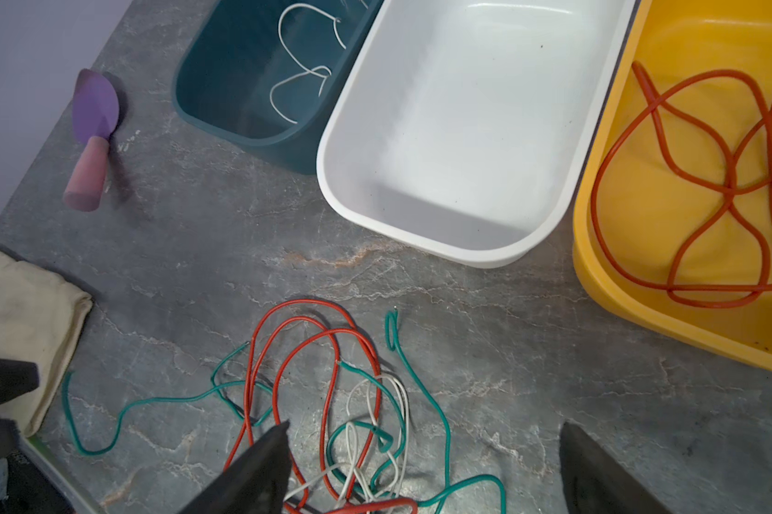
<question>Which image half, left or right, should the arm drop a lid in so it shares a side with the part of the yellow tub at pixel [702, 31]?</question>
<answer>right</answer>
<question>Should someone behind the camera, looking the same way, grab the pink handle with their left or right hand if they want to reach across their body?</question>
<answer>right</answer>
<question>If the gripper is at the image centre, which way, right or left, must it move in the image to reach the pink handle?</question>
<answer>left</answer>
